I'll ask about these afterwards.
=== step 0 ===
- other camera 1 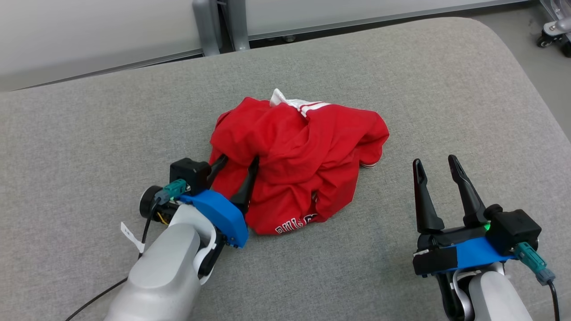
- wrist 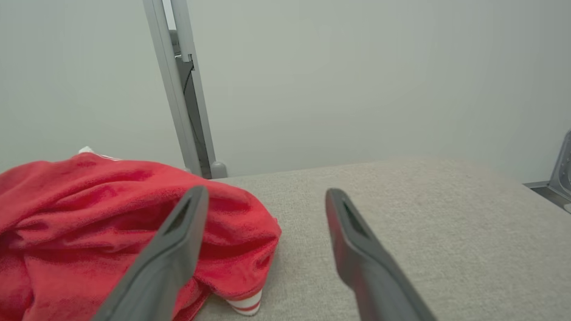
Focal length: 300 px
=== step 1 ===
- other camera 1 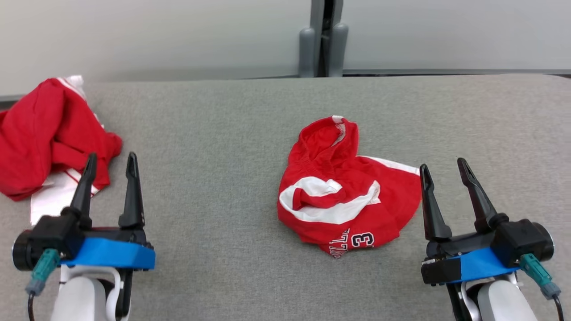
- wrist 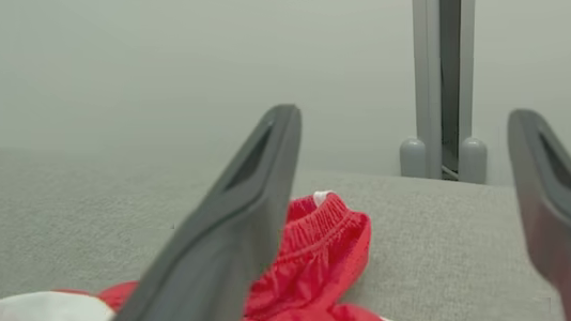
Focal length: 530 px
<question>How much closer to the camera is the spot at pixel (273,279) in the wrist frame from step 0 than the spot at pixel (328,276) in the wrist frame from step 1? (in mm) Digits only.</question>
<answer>49</answer>
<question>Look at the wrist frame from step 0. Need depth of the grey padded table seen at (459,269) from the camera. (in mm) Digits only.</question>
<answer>225</answer>
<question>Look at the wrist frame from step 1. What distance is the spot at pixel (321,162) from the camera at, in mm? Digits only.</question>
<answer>797</answer>
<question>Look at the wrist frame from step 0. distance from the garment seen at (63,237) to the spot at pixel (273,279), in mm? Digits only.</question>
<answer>143</answer>
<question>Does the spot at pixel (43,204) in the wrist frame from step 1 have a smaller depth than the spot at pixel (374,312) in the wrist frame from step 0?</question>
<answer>No.</answer>
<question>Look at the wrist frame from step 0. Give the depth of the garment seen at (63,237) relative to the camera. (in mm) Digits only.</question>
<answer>137</answer>
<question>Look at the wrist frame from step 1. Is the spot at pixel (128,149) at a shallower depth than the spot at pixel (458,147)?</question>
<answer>No.</answer>
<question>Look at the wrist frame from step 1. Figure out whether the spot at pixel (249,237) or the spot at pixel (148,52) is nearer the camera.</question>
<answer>spot at pixel (249,237)</answer>
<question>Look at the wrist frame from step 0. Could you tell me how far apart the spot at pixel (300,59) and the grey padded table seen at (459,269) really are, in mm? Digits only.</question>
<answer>554</answer>
